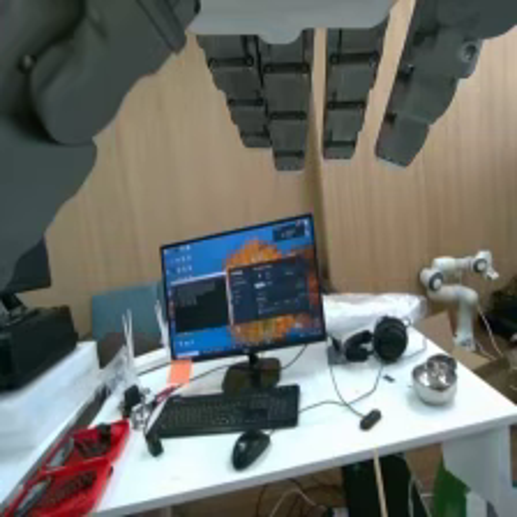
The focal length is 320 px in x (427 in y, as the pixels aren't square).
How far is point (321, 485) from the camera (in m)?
1.688
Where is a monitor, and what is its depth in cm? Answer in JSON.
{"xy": [248, 291], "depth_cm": 108.1}
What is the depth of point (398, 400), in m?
0.852
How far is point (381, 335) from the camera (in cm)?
102.2
